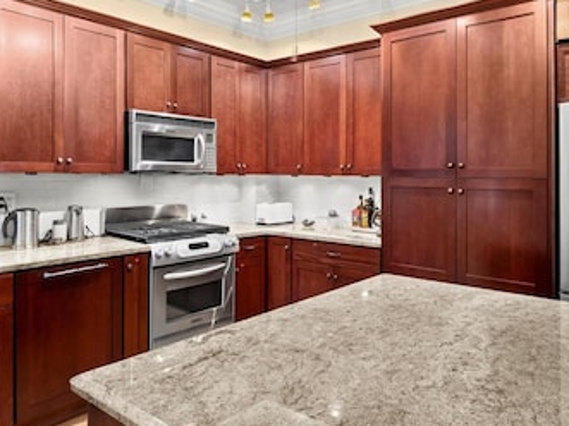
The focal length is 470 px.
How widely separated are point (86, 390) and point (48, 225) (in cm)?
248

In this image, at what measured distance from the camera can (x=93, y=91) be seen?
10.1 feet

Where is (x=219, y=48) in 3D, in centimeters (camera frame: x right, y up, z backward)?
(-56, 140, -390)

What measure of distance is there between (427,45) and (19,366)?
3069 mm

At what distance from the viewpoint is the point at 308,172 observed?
4179 mm

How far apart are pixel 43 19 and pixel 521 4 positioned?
113 inches

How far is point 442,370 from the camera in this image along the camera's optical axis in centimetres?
113

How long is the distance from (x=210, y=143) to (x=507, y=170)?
219cm

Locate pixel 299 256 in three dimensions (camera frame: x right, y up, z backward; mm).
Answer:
(118, -337, -3861)

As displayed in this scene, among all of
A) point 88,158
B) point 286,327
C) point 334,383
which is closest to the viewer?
point 334,383

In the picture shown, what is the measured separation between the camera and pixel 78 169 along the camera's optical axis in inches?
120

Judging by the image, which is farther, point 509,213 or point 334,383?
point 509,213

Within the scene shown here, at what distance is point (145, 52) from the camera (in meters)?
3.36

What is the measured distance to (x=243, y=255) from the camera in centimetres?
382

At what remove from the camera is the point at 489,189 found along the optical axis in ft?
9.52

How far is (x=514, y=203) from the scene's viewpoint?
2828 mm

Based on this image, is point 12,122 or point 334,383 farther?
point 12,122

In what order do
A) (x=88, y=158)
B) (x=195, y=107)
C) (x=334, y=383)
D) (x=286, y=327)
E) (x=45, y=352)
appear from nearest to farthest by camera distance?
(x=334, y=383)
(x=286, y=327)
(x=45, y=352)
(x=88, y=158)
(x=195, y=107)

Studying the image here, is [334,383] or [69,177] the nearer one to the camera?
[334,383]

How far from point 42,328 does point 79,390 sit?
5.89 ft

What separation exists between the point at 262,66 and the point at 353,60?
0.92 metres

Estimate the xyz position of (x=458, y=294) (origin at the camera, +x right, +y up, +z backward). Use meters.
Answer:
(0.64, -0.30, -1.82)

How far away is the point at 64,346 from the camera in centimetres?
271
